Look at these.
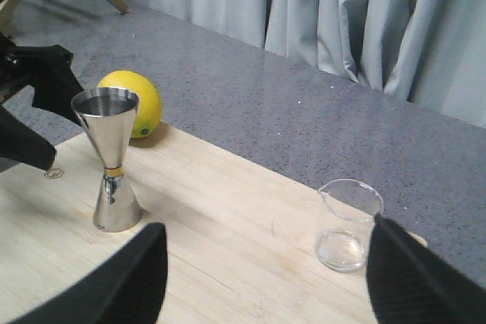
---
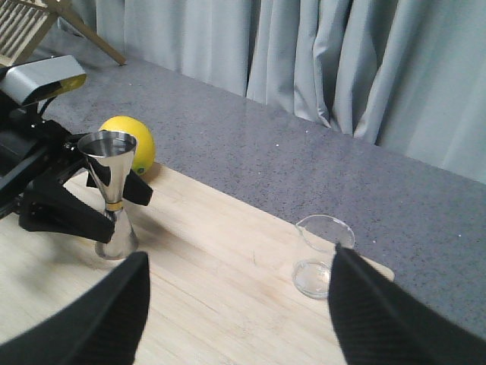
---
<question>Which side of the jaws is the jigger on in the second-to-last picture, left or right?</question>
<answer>left</answer>
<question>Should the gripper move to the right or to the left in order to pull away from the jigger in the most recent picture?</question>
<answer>right</answer>
